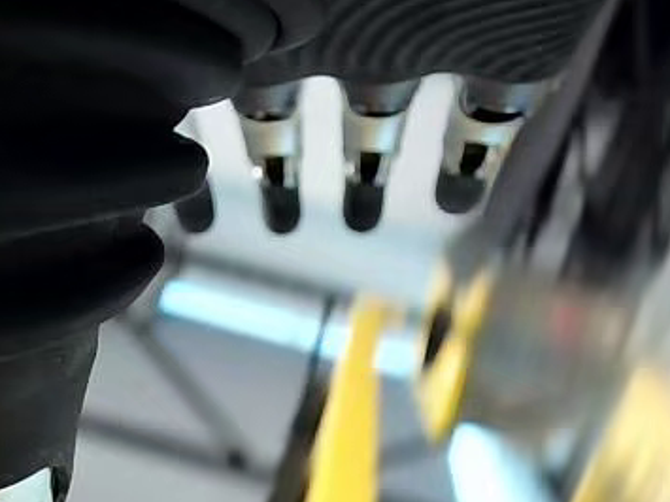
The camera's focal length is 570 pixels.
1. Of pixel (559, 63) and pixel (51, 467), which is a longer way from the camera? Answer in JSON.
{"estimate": "pixel (559, 63)"}
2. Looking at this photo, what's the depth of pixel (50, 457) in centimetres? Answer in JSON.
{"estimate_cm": 6.8}
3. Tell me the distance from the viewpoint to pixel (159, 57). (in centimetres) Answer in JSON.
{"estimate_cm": 5.5}
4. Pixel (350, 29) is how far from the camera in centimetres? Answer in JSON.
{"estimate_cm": 8.3}
